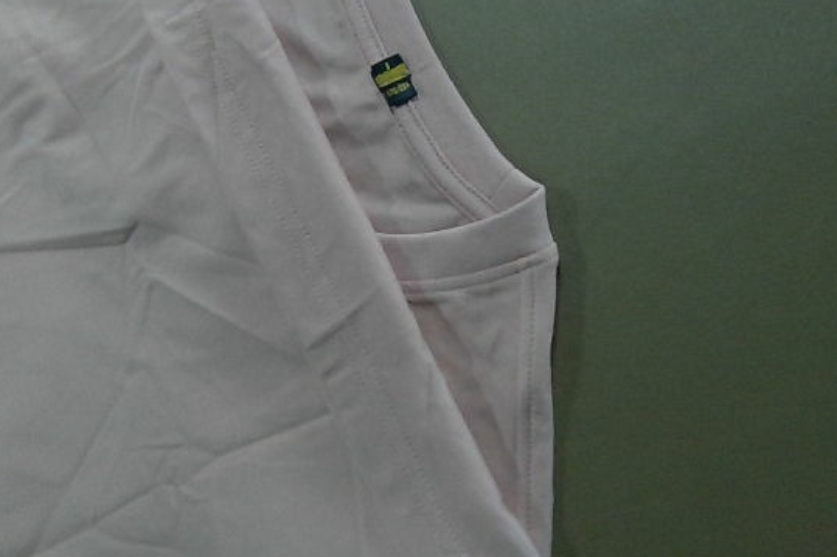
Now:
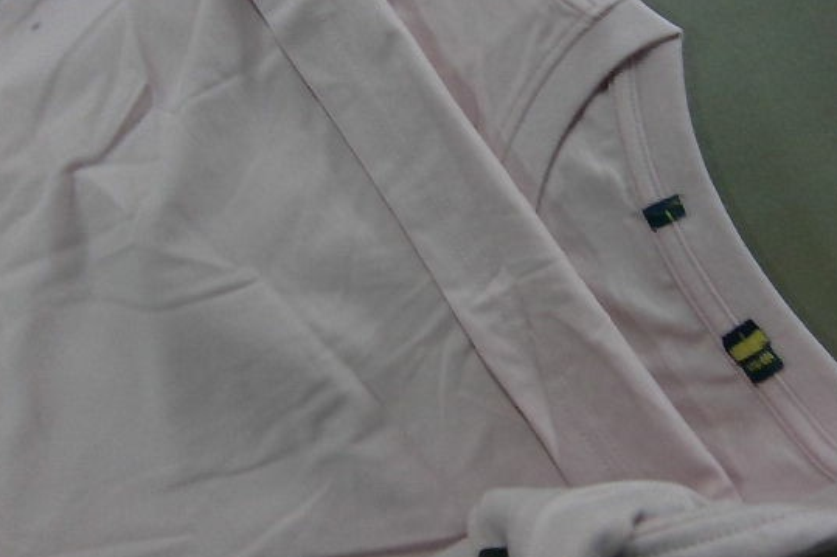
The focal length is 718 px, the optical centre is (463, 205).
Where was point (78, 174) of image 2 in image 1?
out of view
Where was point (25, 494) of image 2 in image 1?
out of view
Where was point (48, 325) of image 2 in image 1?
out of view
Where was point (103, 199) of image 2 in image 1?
out of view
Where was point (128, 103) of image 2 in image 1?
out of view
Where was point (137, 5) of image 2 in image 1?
out of view
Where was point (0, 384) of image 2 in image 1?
out of view
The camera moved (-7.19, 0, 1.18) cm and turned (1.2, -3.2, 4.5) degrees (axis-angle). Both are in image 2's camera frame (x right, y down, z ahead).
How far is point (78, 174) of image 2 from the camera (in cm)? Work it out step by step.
Match in image 1: out of view, so can't triangulate
Depth by eye ≈ 29.4 cm
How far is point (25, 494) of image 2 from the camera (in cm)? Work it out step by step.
Match in image 1: out of view, so can't triangulate
Depth by eye ≈ 29.2 cm
